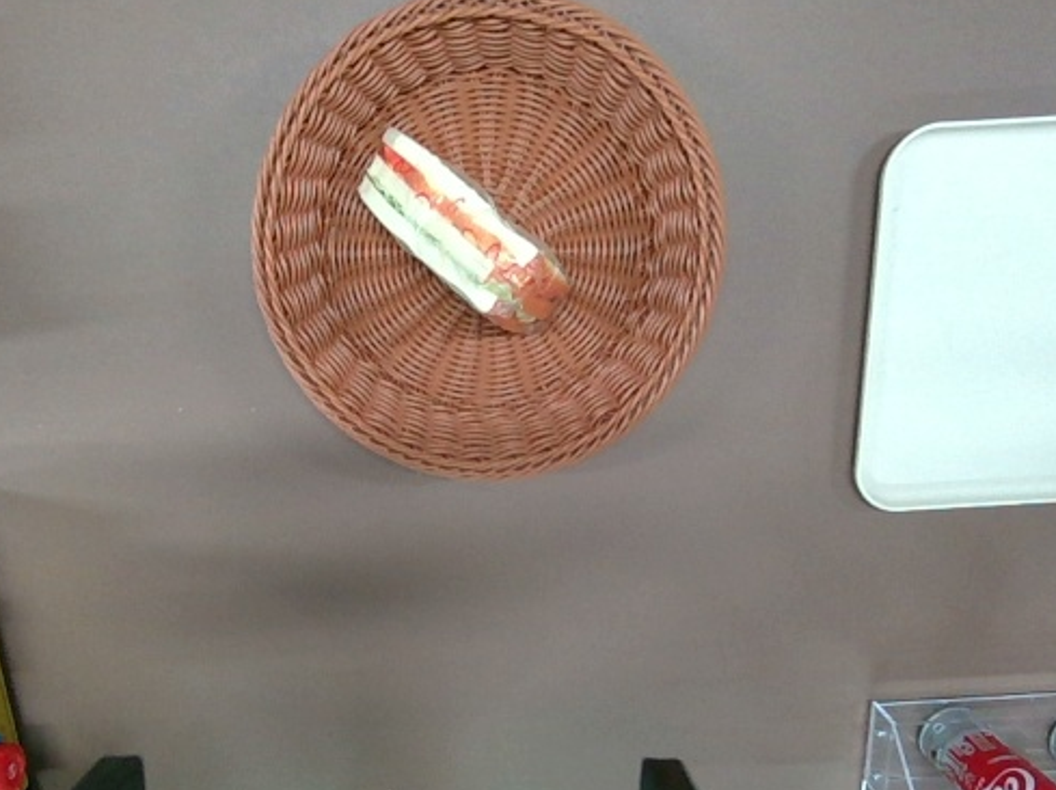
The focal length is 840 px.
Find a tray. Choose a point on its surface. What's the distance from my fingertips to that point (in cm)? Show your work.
Where the fingertips would meet: pixel (399, 771), depth ≈ 16.3 cm
Tray: pixel (1005, 368), depth ≈ 59.6 cm
Ahead = object depth - fingertip depth = 59.6 - 16.3 = 43.3 cm
Right of the fingertips ≈ 40.2 cm
Down from the fingertips ≈ -14.9 cm
Total distance = √(ahead² + right² + down²) = √(43.3² + 40.2² + (-14.9)²) = 60.9 cm
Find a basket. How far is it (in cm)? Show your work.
Position in the image: (521, 83)
Edges: (253, 232), (722, 232)
Size in the image = 722 - 253 = 469 px
Physical size ≈ 29.0 cm
Depth = focal length · physical size / size in the image = 840 · 29.0 / 469 = 51.9 cm
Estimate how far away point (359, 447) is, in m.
0.617
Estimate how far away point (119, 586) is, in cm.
65.0
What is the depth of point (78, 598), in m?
0.654
